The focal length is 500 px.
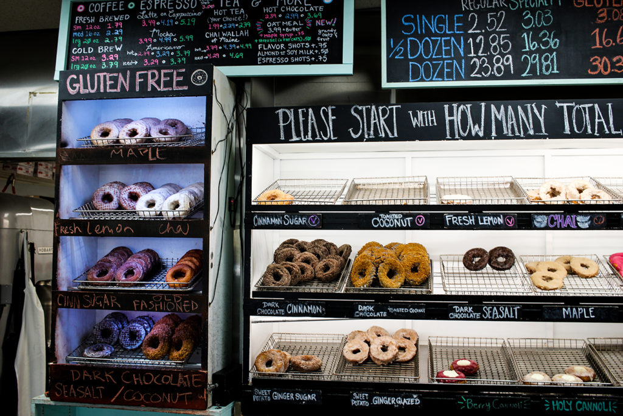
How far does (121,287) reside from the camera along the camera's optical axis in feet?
10.5

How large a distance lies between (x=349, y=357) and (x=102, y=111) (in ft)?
8.30

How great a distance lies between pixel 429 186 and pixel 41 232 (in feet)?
12.0

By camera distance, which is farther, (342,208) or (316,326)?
(316,326)

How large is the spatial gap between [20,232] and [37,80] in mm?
1359

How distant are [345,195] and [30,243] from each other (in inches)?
121

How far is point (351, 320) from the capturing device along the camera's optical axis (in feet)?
11.9

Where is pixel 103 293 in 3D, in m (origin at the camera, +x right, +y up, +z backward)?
(-1.31, -0.54, -3.12)

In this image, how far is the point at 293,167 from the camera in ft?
12.3

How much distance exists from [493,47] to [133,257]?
2787mm

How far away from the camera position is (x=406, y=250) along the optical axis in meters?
3.21

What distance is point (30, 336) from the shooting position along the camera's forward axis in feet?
14.0

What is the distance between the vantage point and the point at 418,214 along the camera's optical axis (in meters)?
2.91

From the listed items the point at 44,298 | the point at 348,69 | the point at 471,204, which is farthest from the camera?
the point at 44,298

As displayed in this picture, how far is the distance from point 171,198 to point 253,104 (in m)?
0.92

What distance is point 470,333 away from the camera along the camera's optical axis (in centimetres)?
351

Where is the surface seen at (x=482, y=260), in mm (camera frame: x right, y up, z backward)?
(1093, -338, -3168)

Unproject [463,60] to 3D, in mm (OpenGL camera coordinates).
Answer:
(1020, 986, -3322)

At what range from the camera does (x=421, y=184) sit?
3.44m

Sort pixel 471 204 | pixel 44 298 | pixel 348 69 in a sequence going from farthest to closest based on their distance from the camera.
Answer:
pixel 44 298 > pixel 348 69 > pixel 471 204

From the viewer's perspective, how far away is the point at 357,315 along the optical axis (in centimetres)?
290

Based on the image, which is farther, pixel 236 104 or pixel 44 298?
pixel 44 298
